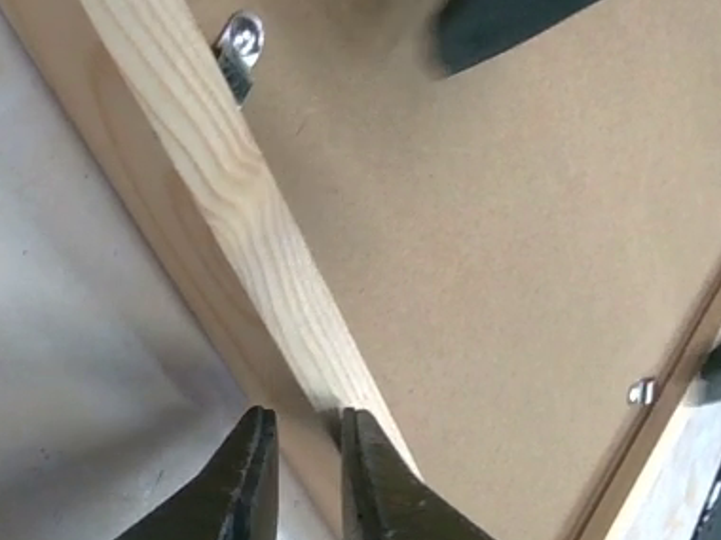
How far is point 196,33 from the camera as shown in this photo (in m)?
0.113

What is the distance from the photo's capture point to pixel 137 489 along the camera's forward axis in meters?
0.140

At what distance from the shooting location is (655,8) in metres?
0.255

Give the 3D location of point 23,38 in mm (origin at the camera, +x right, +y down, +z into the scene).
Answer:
(-46, -32, 112)

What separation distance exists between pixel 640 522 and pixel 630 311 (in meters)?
0.110

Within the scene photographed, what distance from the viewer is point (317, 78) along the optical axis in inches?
6.10

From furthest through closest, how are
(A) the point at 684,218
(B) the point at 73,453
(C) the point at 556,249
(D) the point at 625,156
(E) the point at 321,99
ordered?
(A) the point at 684,218
(D) the point at 625,156
(C) the point at 556,249
(E) the point at 321,99
(B) the point at 73,453

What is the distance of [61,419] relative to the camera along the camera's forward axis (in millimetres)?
126

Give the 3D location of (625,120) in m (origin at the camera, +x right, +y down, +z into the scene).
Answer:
(0.078, -0.044, 0.250)

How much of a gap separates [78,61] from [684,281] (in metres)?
0.251

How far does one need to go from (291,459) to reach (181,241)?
0.059 m

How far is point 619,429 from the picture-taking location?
0.284m

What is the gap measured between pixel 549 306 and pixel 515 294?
20 mm

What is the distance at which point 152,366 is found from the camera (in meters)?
0.138

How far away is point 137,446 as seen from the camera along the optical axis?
0.454 feet

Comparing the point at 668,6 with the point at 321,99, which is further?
the point at 668,6

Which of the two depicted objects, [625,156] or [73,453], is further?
[625,156]

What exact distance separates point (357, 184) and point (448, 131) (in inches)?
1.25

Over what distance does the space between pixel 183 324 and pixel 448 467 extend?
94mm

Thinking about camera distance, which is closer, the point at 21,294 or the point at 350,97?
the point at 21,294

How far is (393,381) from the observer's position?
0.186 metres

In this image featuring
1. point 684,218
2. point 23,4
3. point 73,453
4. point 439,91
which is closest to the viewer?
point 23,4

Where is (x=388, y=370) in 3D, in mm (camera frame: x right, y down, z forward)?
(6, 23, 184)
